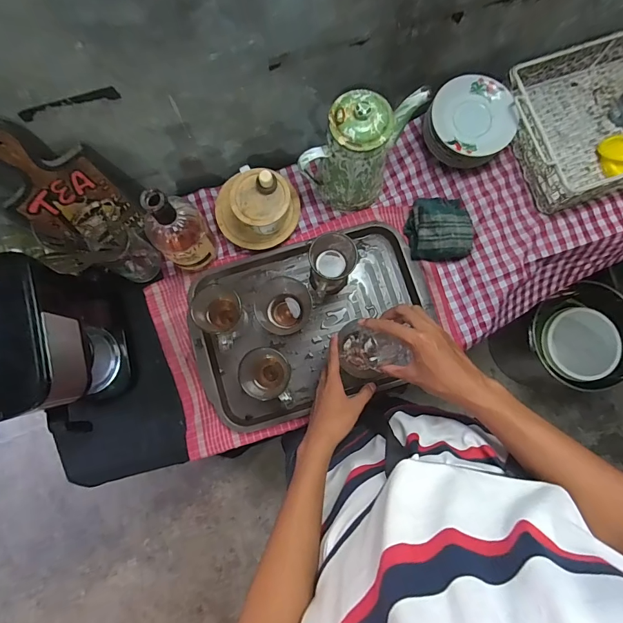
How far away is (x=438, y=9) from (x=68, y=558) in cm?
184.7

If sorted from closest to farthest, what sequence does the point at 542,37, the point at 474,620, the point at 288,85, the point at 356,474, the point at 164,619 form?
1. the point at 474,620
2. the point at 356,474
3. the point at 288,85
4. the point at 542,37
5. the point at 164,619

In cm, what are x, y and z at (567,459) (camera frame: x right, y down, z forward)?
(24.9, 14.4, 36.8)

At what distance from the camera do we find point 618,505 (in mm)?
337

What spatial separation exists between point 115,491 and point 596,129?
169.9 cm

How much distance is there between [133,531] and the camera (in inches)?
52.26

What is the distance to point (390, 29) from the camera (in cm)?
53.5

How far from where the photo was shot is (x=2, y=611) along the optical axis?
1293 mm

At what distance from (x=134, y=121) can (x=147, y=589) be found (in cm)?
146.2

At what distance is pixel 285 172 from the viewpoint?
0.77 m

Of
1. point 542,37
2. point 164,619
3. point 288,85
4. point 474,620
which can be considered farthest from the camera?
point 164,619

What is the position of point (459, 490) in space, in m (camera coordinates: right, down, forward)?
(0.123, 0.148, 0.314)

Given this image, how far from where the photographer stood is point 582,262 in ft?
2.46

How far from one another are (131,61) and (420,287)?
55.2 centimetres

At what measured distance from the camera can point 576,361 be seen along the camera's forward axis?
124.0 cm

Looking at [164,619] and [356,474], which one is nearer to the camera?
[356,474]

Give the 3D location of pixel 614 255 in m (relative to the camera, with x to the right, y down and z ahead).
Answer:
(0.606, -0.111, 0.757)

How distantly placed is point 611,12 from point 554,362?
0.86 meters

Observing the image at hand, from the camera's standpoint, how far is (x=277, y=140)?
708mm

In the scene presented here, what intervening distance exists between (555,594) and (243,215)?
0.58 m

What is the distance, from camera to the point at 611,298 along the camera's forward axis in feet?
3.78

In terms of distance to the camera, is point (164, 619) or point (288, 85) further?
point (164, 619)

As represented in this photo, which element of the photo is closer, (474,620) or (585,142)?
(474,620)
